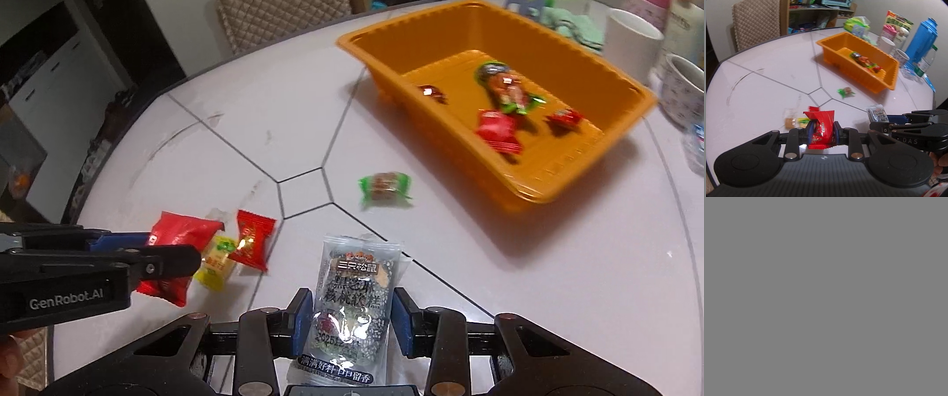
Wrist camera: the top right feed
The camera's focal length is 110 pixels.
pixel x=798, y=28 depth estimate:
1.068 m
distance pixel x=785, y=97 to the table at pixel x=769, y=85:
0.066 m
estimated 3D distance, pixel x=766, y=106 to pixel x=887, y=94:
0.376 m
